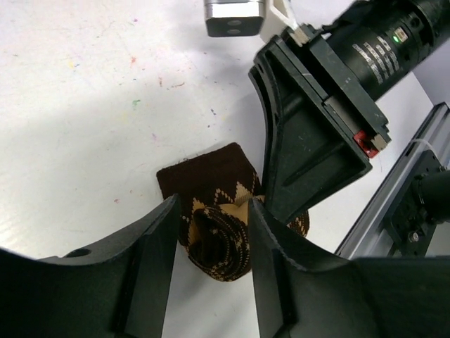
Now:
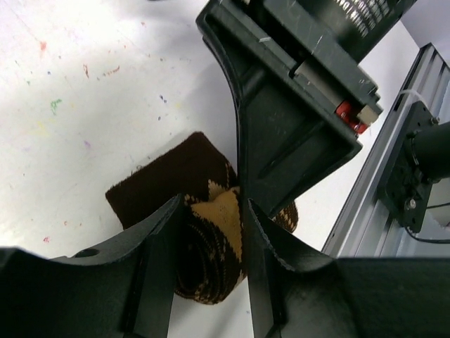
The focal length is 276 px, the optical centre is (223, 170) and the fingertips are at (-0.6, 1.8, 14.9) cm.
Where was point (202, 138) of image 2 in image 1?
[238, 148]
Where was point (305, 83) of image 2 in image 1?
[332, 112]
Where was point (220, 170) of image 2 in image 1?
[248, 176]
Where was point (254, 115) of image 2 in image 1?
[287, 132]
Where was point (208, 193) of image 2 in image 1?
[235, 192]
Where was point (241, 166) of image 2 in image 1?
[271, 173]
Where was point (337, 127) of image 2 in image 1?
[354, 149]
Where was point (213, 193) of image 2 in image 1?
[239, 193]
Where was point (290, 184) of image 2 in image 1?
[309, 194]
